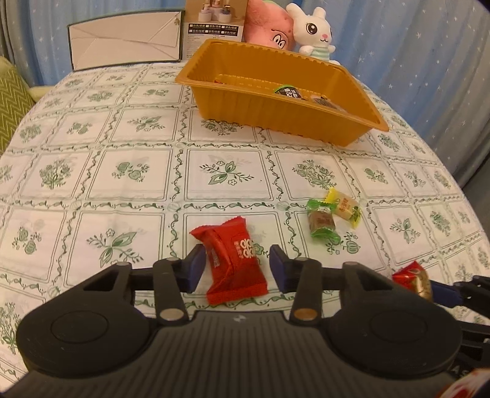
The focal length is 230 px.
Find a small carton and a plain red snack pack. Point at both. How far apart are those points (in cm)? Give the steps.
Small carton: pixel (214, 18), depth ≈ 37.8 cm
Plain red snack pack: pixel (233, 257), depth ≈ 14.1 cm
Offset across the image ≈ 41.4 cm
Depth offset = 37.8 - 14.1 = 23.7 cm
Straight-line distance = √(offset across the image² + depth offset²) = √(41.4² + 23.7²) = 47.7 cm
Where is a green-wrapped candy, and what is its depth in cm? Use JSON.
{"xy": [321, 220], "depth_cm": 19.0}
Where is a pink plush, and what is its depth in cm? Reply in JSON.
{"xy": [266, 28], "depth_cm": 41.7}
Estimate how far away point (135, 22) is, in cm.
33.6
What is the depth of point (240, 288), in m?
0.143
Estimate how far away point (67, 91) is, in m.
0.309
